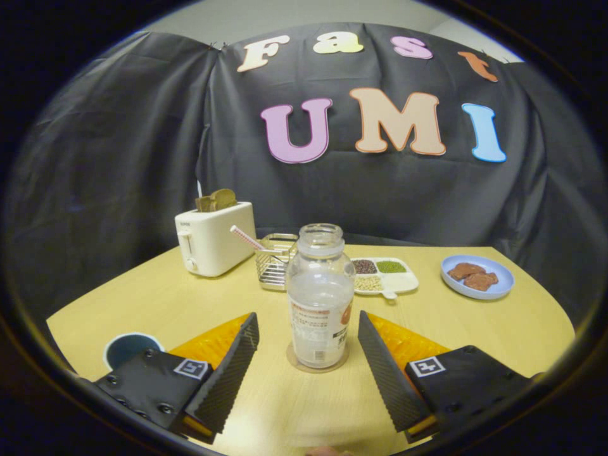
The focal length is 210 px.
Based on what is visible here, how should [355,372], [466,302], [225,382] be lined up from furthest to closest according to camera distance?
[466,302] > [355,372] > [225,382]

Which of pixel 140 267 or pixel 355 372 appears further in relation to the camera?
pixel 140 267

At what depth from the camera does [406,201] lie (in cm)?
67.1

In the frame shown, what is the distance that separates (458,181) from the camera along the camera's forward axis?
1.875ft

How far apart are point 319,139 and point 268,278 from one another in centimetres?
62.9

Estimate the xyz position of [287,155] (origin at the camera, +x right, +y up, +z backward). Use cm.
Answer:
(-6.8, 34.1, -80.5)

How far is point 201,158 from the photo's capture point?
3.053 feet

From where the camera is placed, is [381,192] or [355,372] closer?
[355,372]

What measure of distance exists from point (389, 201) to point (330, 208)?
0.227m

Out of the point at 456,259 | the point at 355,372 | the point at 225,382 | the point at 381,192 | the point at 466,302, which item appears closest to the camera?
the point at 225,382

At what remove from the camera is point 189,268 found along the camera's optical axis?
446mm

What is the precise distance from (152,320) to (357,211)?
28.80 inches

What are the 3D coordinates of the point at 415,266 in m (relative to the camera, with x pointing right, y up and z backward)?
(0.264, -0.104, -0.434)

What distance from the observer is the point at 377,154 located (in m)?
0.671

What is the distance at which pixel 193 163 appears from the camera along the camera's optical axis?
2.967 feet

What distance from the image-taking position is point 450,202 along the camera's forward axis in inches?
23.71

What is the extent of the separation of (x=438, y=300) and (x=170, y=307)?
51.1 centimetres

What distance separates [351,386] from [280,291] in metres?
0.244

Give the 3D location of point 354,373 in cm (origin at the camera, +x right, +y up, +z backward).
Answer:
(5.6, -19.3, -17.9)

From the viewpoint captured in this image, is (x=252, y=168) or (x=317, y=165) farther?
(x=252, y=168)

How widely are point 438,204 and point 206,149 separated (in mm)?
1097

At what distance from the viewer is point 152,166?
0.703 m

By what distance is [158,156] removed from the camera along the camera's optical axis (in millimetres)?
716
